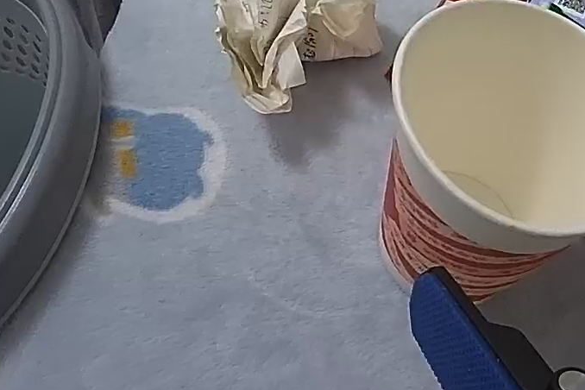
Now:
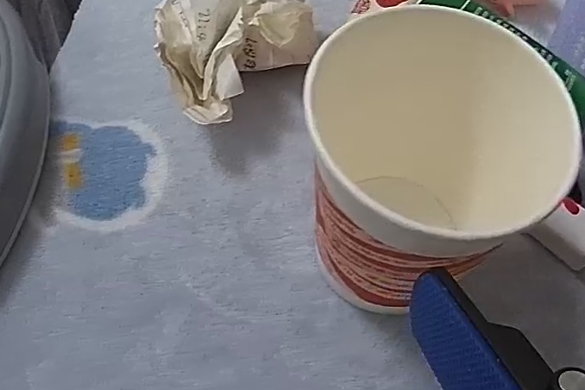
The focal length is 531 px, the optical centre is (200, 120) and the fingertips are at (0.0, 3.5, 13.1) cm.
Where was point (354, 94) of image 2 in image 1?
[439, 85]
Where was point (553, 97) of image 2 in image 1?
out of view
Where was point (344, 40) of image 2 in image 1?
[429, 31]
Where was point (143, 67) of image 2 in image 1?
[198, 53]
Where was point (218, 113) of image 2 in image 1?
[278, 102]
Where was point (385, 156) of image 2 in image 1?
[463, 150]
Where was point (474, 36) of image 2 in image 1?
[553, 33]
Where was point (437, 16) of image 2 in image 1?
[520, 12]
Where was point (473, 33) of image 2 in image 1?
[551, 30]
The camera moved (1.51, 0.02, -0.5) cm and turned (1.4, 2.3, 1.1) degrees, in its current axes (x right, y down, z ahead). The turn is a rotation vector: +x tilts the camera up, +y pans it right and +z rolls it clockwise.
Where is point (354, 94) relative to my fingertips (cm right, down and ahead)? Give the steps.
Match in image 1: (439, 85)
Lens distortion: too large to triangulate
Estimated depth ≈ 14.2 cm
Right of the camera = (x − centre x) × depth / focal length = (354 − 200) × 14.2 / 531 = 4.1 cm
Down from the camera = (y − centre y) × depth / focal length = (94 − 120) × 14.2 / 531 = -0.7 cm
From the fingertips = (right, down, depth) − fingertips = (4.1, -0.7, 14.2) − (0.0, 3.5, 13.1) = (4.1, -4.2, 1.1) cm
Would the fingertips close on that exact spot? no
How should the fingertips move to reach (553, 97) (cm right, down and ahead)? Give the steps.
Match in image 1: out of view, so can't triangulate
Estimated depth ≈ 11.7 cm
Right of the camera ≈ 9.3 cm
Down from the camera ≈ -0.6 cm
From the fingertips = (right, down, depth) − fingertips = (9.3, -0.6, 11.7) − (0.0, 3.5, 13.1) = (9.3, -4.1, -1.4) cm
Would the fingertips close on that exact spot? no
